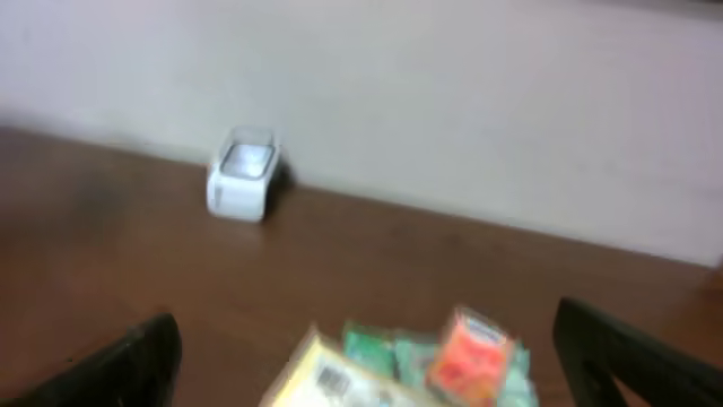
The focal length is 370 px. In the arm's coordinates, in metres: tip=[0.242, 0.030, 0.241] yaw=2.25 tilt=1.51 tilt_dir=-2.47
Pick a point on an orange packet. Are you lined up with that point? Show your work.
Orange packet: at (475, 347)
Spot straight below the gripper: below the picture
Offset right in the picture ≈ 0.120 m
Offset up in the picture ≈ 0.146 m
Picture right, in the arm's axes = (cos(yaw), sin(yaw)) = (cos(2.25), sin(2.25)) = (-0.628, 0.778)
Picture up, in the arm's axes = (-sin(yaw), cos(yaw)) = (-0.778, -0.628)
Move = offset right × picture right + offset up × picture up = 0.120 × (-0.628, 0.778) + 0.146 × (-0.778, -0.628) = (-0.189, 0.002) m
Goal = tip + move = (0.242, 0.030) + (-0.189, 0.002) = (0.053, 0.032) m
Length of the move = √((-0.189)² + 0.002²) = 0.189 m
Lined up (within 0.02 m)? 0.189 ≥ 0.02, so no
